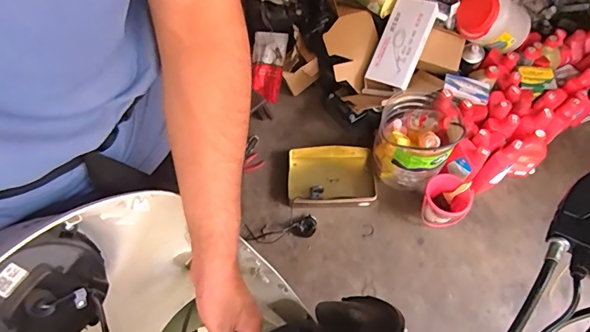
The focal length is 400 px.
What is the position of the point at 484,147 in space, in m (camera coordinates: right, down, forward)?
(0.638, -0.059, 1.303)

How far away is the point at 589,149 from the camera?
1488 millimetres

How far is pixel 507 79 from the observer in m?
1.435

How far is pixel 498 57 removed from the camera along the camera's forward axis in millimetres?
1510

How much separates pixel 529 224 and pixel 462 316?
53.2cm

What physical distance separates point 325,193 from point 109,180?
3.473 feet

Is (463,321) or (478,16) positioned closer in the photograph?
(463,321)

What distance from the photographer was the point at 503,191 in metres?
1.475

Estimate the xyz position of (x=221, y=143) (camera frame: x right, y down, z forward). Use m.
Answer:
(-0.069, -0.020, 0.392)

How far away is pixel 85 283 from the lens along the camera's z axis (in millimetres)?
466

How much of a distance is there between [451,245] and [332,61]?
0.807 metres

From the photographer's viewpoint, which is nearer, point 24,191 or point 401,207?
point 24,191

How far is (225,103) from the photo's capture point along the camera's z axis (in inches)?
15.13

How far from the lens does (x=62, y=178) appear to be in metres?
0.411

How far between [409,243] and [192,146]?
1.112 m

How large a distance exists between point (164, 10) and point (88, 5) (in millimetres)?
93

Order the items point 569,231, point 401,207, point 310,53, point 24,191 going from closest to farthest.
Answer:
point 569,231 → point 24,191 → point 401,207 → point 310,53

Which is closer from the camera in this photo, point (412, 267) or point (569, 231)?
point (569, 231)

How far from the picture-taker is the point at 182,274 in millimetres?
683

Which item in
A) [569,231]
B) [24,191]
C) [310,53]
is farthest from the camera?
[310,53]

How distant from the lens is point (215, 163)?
394 mm

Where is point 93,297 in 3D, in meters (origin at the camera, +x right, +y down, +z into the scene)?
(-0.224, 0.148, 0.450)

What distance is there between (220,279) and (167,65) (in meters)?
0.217
